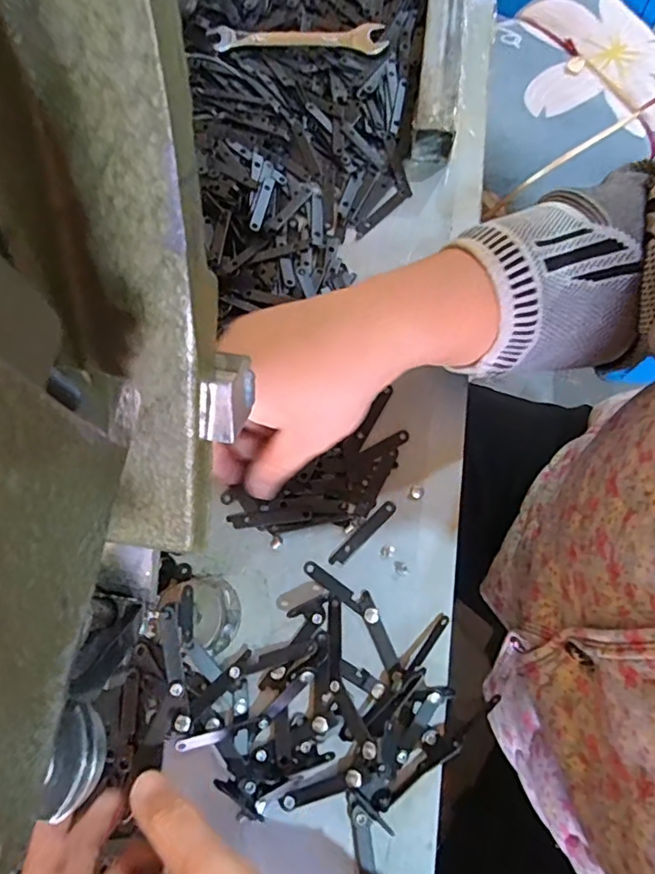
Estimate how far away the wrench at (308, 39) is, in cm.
46.4
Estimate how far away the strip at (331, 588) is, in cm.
34.3
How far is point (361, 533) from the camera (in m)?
0.35
